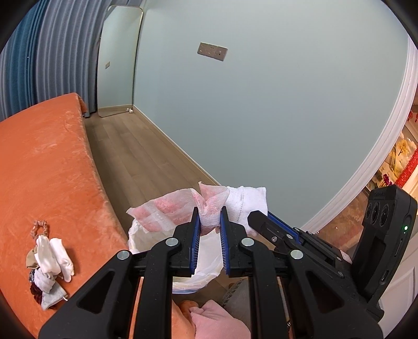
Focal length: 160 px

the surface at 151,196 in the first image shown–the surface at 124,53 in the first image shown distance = 167.2 centimetres.
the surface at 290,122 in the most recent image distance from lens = 70.7 centimetres.
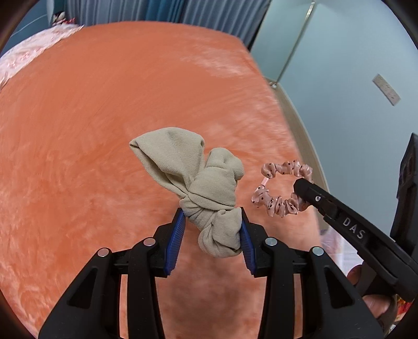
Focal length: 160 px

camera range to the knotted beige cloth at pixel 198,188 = 10.2 centimetres.
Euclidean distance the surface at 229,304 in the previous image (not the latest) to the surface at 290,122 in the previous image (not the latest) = 86.5 centimetres.
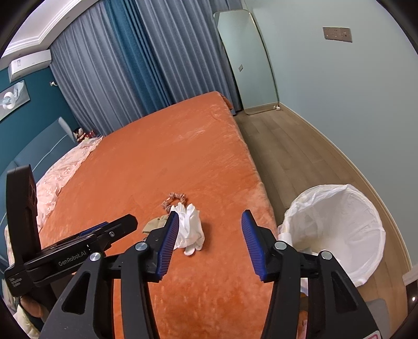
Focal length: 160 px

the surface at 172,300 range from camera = 25.0 centimetres.
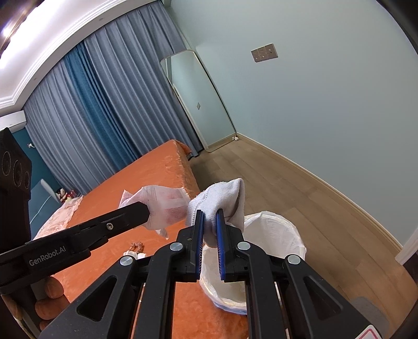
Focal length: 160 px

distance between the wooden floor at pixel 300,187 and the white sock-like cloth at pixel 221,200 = 110.6 centimetres.
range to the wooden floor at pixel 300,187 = 102.4 centimetres.
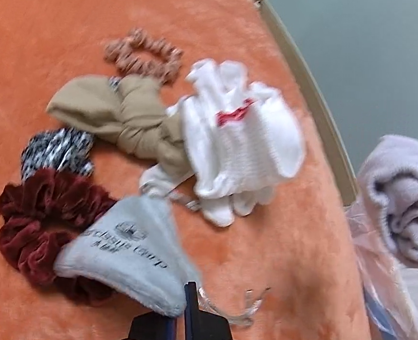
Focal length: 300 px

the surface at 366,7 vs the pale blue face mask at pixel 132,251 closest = The pale blue face mask at pixel 132,251.
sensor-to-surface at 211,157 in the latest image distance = 19.4 centimetres.
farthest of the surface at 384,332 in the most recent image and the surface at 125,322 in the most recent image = The surface at 384,332 in the most recent image.
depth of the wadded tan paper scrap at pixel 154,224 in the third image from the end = 38.8 centimetres.
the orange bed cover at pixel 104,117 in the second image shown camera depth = 25.5 centimetres.
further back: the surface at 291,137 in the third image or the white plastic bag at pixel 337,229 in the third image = The surface at 291,137 in the third image.
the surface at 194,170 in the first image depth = 129.3 centimetres.
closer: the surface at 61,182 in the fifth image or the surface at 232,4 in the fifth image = The surface at 61,182 in the fifth image.
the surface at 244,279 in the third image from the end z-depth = 25.1 centimetres.
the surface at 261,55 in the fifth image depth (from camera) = 38.2 centimetres.
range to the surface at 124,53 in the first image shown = 131.6 centimetres.
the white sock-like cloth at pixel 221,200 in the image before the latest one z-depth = 11.9 centimetres.
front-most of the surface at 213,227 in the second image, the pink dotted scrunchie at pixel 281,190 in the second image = The surface at 213,227 in the second image.
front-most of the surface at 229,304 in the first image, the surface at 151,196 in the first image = The surface at 229,304 in the first image.
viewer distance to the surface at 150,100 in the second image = 30.8 centimetres.
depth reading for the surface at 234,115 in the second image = 35.4 centimetres.
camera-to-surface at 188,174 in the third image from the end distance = 54.1 centimetres.
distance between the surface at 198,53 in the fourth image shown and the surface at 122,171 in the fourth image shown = 168.9 centimetres.
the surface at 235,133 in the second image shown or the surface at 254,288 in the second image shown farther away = The surface at 235,133 in the second image shown.
